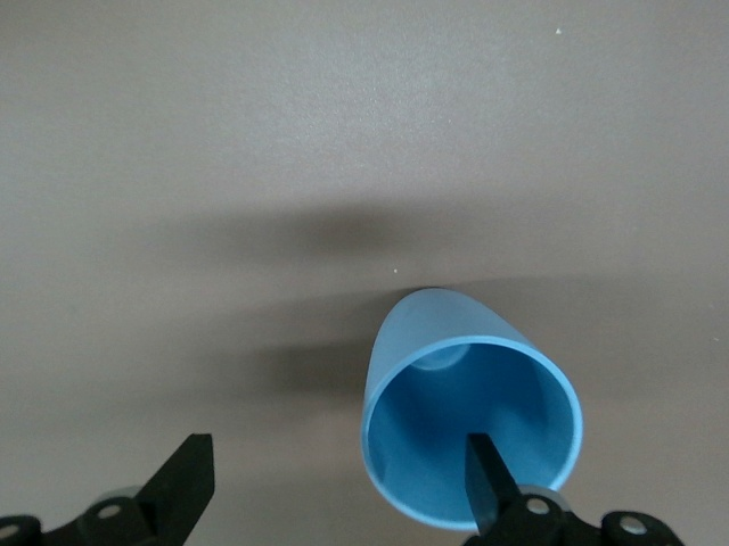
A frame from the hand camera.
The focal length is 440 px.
[INFO] pixel column 480, row 309 range from camera: 21.1 centimetres.
[INFO] camera range to the blue cup located at column 456, row 374: 25.7 centimetres.
[INFO] pixel column 638, row 31 depth estimate: 21.6 centimetres.
[INFO] pixel column 259, row 473 camera range: 28.6 centimetres.
[INFO] distance between pixel column 467, row 464 and the blue cup located at column 456, row 374: 11.3 centimetres.
[INFO] farther item, pixel column 467, row 464 vs pixel column 579, row 176: Pixel column 579, row 176.
